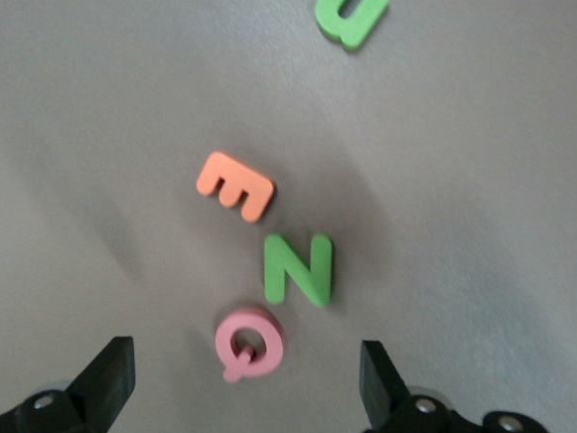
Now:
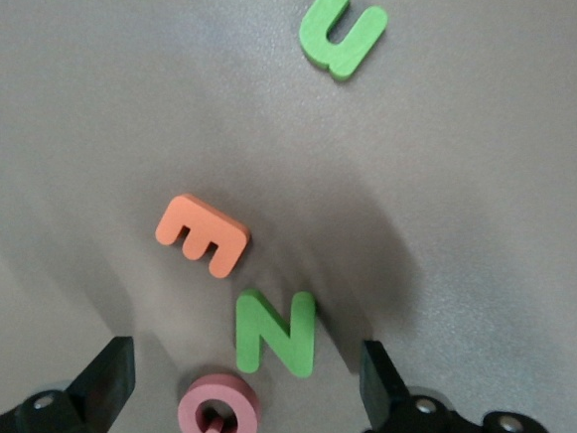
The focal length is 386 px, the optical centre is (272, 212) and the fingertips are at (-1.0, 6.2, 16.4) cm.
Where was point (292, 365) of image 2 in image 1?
[313, 297]
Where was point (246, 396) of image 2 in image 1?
[274, 325]
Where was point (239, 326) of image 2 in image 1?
[267, 264]
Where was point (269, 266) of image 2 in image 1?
[292, 211]
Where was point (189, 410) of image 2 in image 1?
[225, 337]
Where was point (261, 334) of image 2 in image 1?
[286, 269]
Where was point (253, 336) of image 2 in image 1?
[279, 272]
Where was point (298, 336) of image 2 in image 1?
[317, 271]
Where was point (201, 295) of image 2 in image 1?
[234, 238]
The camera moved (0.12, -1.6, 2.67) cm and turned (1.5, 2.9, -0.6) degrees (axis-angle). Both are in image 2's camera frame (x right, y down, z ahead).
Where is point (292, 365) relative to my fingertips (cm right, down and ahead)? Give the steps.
In image 1: (313, 297)
Lens distortion: small
With the camera's turn undone = (313, 297) rotated by (-1.5, -2.9, 0.6) degrees = (293, 308)
Parallax in y = 308 - 365 = -57 px
Pixels from centre = 308 - 212 = 96 px
Depth = (focal length * move down - pixels from centre * move ahead) / parallax = (386 * (-1.6) - 96 * 2.67) / (-57) = (-617.6 - 256.32) / (-57) = -873.92 / (-57) = 15.3 cm
Right of the camera = (x - centre x) * depth / focal length = (292 - 272) * 15.3 / 386 = 0.8 cm
Down from the camera = (y - centre y) * depth / focal length = (365 - 212) * 15.3 / 386 = 6.1 cm
From the fingertips = (right, down, depth) - fingertips = (0.8, 6.1, 15.3) - (-1.0, 6.2, 16.4) = (1.8, -0.1, -1.1) cm
Is that point where the fingertips would close? yes
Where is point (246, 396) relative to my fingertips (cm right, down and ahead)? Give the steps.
In image 1: (274, 325)
Lens distortion: small
With the camera's turn undone = (274, 325) rotated by (-1.5, -2.9, 0.6) degrees = (253, 336)
Parallax in y = 336 - 396 = -60 px
Pixels from centre = 336 - 212 = 124 px
Depth = (focal length * move down - pixels from centre * move ahead) / parallax = (386 * (-1.6) - 124 * 2.67) / (-60) = (-617.6 - 331.08) / (-60) = -948.68 / (-60) = 15.8 cm
Right of the camera = (x - centre x) * depth / focal length = (246 - 272) * 15.8 / 386 = -1.1 cm
Down from the camera = (y - centre y) * depth / focal length = (396 - 212) * 15.8 / 386 = 7.5 cm
From the fingertips = (right, down, depth) - fingertips = (-1.1, 7.5, 15.8) - (-1.0, 6.2, 16.4) = (-0.1, 1.3, -0.6) cm
Is that point where the fingertips would close? maybe
